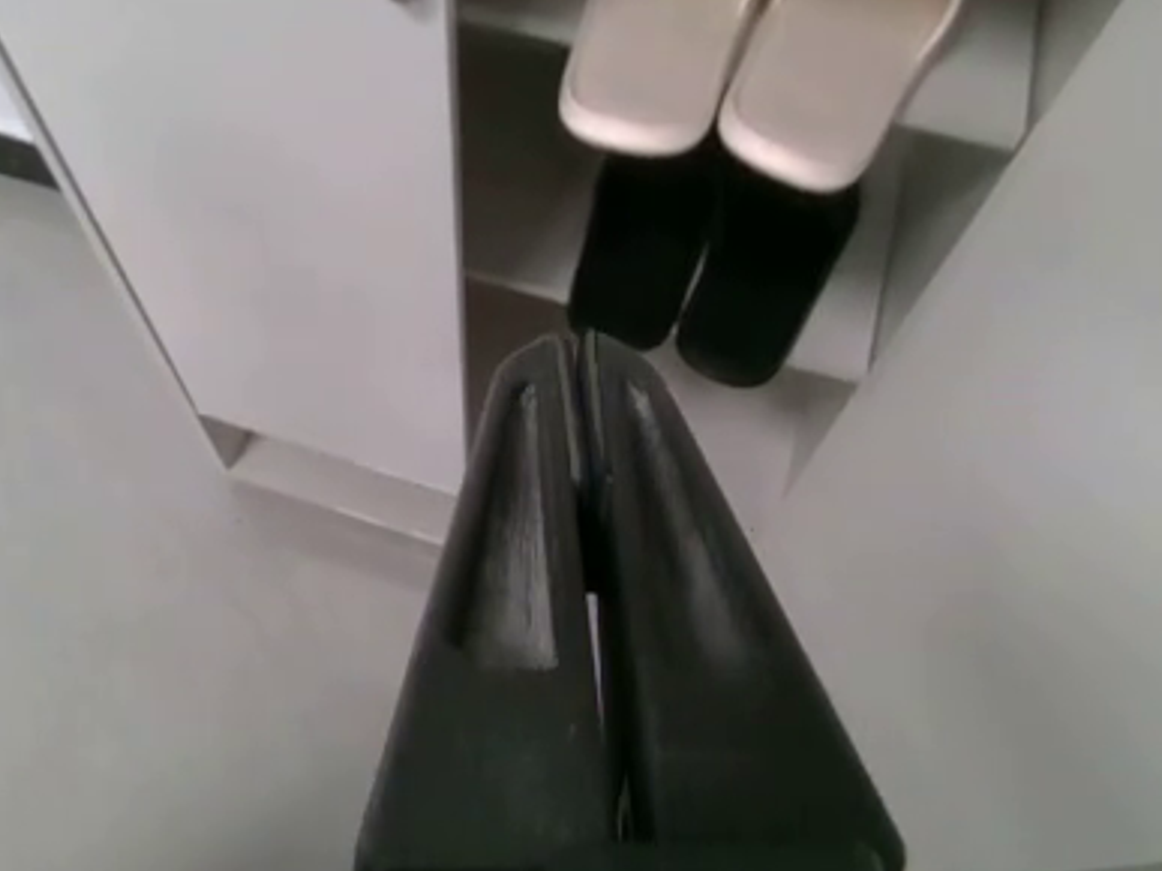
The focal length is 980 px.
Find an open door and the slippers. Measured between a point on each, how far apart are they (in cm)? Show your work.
Open door: at (1139, 424), depth ~ 36.2 cm
Slippers: at (830, 52), depth ~ 47.8 cm
Difference in the image plane ~ 19.8 cm
Depth difference = 47.8 - 36.2 = 11.6 cm
Straight-line distance = sqrt(difference in the image plane**2 + depth difference**2) = sqrt(19.8**2 + 11.6**2) = 22.9 cm
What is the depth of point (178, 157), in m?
0.592
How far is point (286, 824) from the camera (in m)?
0.949
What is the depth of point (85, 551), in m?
1.055
